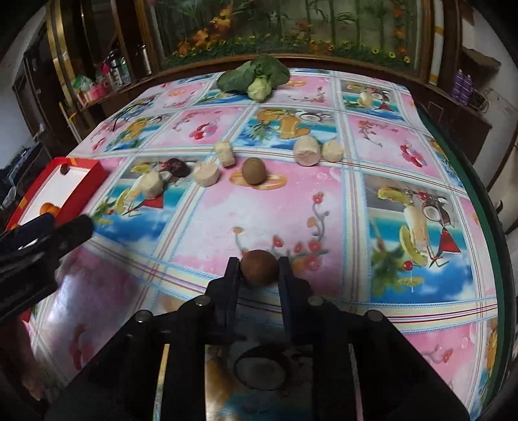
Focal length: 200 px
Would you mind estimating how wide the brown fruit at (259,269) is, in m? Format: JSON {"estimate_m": 0.02}
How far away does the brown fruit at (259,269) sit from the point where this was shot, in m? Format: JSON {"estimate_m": 0.10}
